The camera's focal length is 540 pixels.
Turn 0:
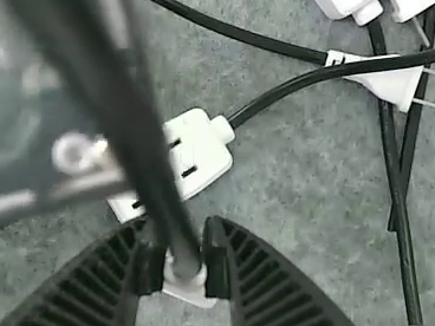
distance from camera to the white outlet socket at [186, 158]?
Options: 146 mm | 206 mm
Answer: 206 mm
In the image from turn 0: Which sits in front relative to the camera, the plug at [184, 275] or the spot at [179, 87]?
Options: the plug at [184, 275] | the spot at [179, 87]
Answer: the plug at [184, 275]
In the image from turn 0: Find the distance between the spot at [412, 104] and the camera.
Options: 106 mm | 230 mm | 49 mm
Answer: 230 mm
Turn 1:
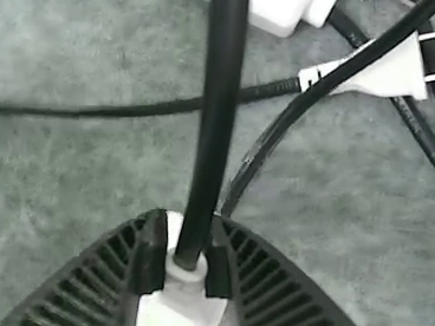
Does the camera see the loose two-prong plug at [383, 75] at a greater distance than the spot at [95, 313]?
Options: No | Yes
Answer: Yes
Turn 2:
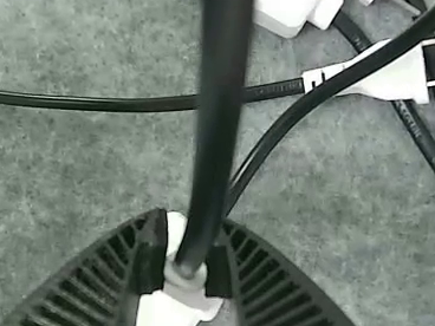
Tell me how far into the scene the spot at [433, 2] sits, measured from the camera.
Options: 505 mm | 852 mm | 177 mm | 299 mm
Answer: 177 mm
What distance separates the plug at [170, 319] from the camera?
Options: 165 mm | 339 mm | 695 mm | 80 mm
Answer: 165 mm
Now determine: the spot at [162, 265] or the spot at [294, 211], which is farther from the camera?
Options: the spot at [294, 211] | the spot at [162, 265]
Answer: the spot at [294, 211]
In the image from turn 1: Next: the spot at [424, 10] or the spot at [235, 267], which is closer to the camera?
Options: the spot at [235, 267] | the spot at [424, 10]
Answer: the spot at [235, 267]
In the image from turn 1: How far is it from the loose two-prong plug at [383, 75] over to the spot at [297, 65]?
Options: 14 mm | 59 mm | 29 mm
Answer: 29 mm
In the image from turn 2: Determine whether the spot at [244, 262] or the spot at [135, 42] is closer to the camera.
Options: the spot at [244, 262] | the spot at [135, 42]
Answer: the spot at [244, 262]
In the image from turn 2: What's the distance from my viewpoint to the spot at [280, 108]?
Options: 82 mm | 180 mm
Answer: 180 mm
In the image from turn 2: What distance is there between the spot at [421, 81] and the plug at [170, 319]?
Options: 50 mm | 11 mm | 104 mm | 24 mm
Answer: 104 mm
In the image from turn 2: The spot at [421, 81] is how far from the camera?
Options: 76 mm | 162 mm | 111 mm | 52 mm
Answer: 162 mm
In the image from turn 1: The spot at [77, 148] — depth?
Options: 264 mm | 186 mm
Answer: 186 mm
